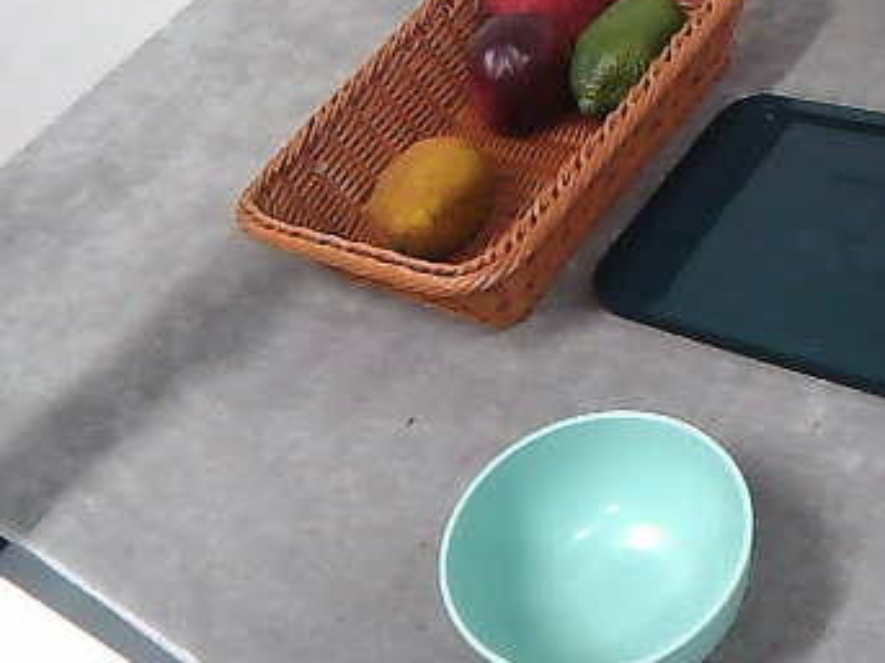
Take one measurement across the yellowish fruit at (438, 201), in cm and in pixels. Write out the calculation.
Real size ~ 6.1 cm
Opposite edges: (381, 173), (482, 223)
Size in pixels = sqrt((482 - 381)**2 + (223 - 173)**2) = 113 px
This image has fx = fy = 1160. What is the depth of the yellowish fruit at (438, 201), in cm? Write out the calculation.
Depth = focal length * real size / size in pixels = 1160 * 6.1 / 113 = 62.6 cm
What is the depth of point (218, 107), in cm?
82.5
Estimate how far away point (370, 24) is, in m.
0.83
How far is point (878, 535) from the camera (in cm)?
45.7
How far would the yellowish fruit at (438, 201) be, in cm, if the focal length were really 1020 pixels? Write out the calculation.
Depth = focal length * real size / size in pixels = 1020 * 6.1 / 113 = 55.1 cm
